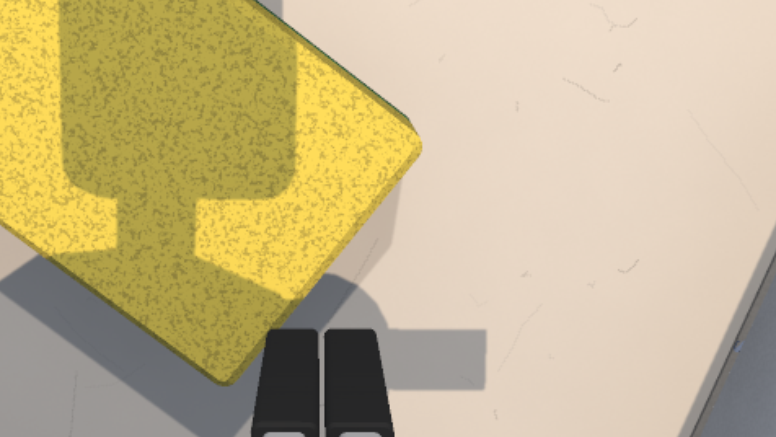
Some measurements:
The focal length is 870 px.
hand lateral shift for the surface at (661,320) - 8 cm to the right
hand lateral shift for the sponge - 4 cm to the left
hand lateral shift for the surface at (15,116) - 6 cm to the left
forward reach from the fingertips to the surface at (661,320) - 4 cm
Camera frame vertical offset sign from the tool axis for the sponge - Up
